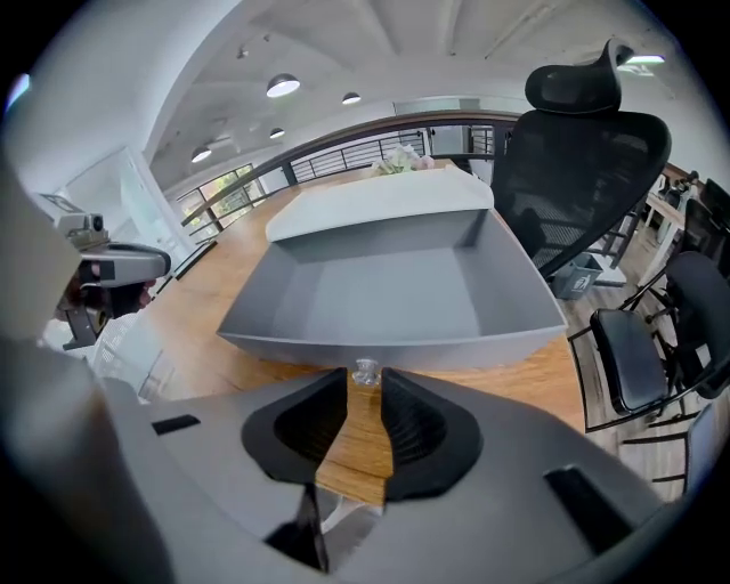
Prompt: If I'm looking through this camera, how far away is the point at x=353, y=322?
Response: 15.3 centimetres

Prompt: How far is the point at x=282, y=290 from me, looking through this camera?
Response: 19.1 centimetres

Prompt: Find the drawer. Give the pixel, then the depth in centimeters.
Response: x=388, y=290, 17.1 centimetres

